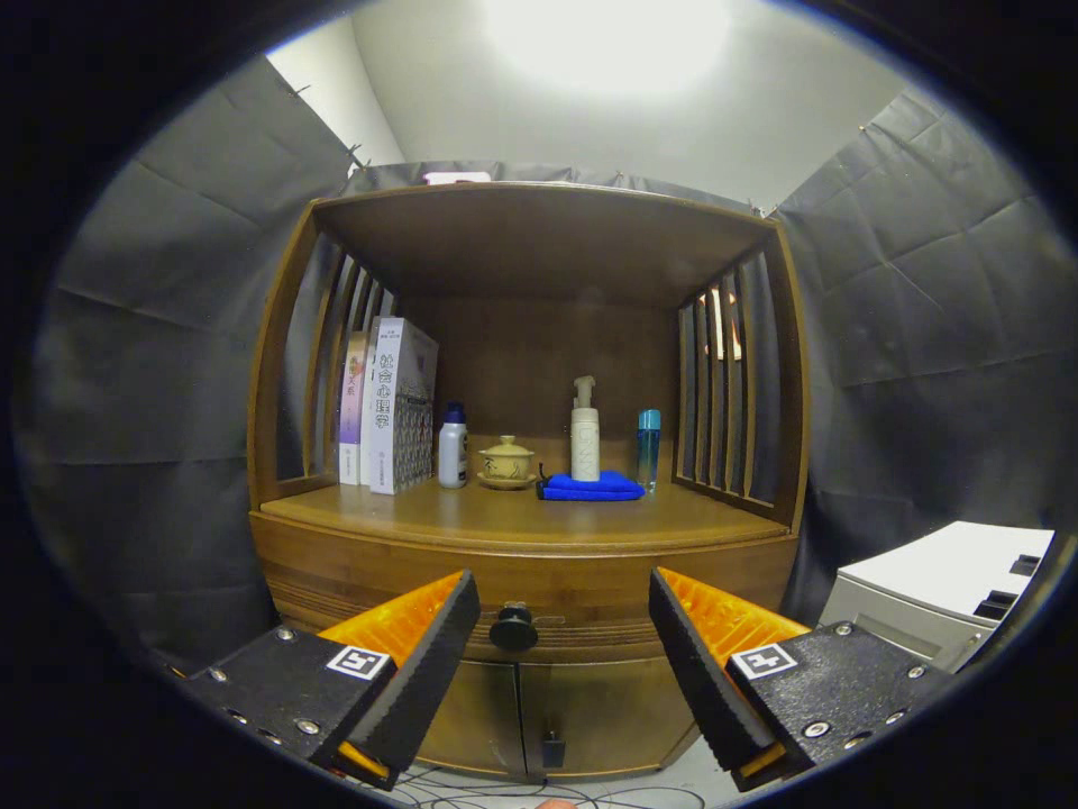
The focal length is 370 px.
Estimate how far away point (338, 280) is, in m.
0.383
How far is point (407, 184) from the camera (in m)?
1.087
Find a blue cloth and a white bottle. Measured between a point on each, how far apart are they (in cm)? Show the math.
Blue cloth: at (604, 490), depth ≈ 46.4 cm
White bottle: at (584, 414), depth ≈ 54.8 cm
Offset across the image ≈ 11.6 cm
Depth offset = 54.8 - 46.4 = 8.4 cm
Total distance = √(offset across the image² + depth offset²) = √(11.6² + 8.4²) = 14.3 cm
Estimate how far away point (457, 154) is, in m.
1.146
